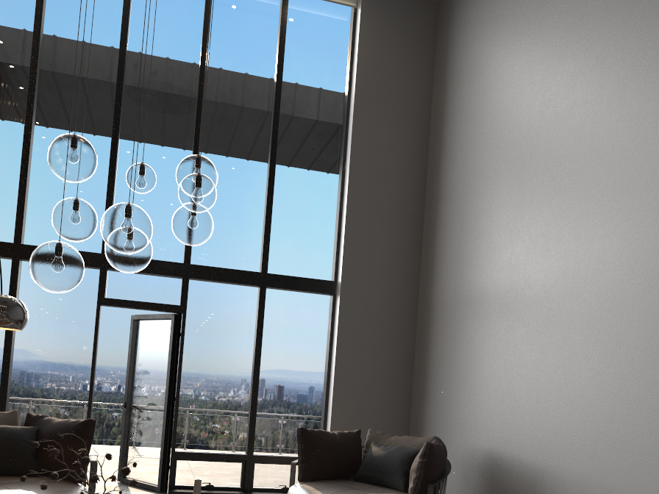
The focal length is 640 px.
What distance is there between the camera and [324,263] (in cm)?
764

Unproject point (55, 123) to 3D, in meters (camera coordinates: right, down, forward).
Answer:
(-2.90, -1.29, 7.15)

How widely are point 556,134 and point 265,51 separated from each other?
3.85 m

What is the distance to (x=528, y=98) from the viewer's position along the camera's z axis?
5899 mm

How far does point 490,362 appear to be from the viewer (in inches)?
226

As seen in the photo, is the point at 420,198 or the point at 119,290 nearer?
the point at 119,290

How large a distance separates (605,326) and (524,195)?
65.4 inches

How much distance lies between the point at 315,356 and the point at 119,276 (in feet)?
7.68

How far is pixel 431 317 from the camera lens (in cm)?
714

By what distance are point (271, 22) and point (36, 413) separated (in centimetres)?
512

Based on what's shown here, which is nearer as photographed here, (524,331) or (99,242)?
(524,331)

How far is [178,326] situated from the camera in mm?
7034

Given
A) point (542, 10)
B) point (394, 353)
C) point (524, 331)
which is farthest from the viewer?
point (394, 353)

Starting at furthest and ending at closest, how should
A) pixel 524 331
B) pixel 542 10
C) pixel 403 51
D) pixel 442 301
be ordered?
pixel 403 51, pixel 442 301, pixel 542 10, pixel 524 331

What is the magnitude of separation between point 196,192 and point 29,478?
2992 millimetres

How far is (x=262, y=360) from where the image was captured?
722 cm

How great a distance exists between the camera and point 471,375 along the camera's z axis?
238 inches

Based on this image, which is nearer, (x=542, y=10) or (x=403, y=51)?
(x=542, y=10)

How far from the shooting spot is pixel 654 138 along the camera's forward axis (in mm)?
4275

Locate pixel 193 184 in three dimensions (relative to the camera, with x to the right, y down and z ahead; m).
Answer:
(-0.65, -0.29, 3.15)

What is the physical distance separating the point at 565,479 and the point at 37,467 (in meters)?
4.04

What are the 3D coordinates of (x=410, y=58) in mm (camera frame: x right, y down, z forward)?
(947, -2178, 8129)

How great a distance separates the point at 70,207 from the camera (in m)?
3.51
